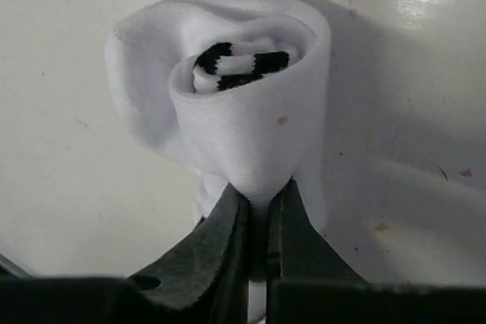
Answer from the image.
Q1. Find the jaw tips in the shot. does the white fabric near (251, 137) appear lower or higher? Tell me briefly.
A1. The white fabric near (251, 137) is higher in the shot.

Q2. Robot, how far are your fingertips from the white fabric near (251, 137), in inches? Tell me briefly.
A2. The gap from the gripper tips to the white fabric near (251, 137) is around 1.1 in.

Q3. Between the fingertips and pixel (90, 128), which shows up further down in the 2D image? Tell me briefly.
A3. The fingertips are further down in the 2D image.

